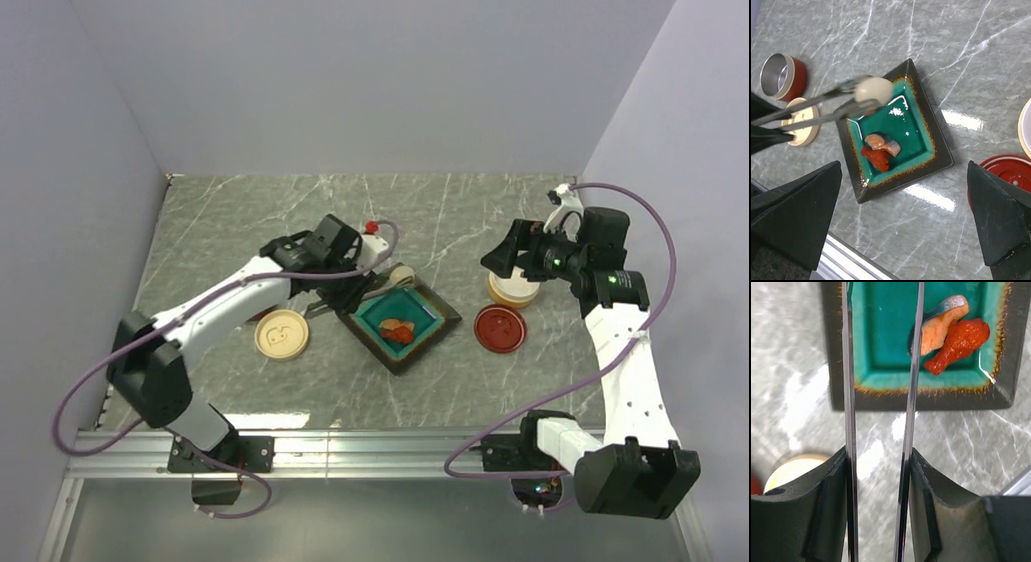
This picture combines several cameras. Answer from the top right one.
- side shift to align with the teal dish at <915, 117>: right: 0.5 in
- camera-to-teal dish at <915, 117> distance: 16.1 in
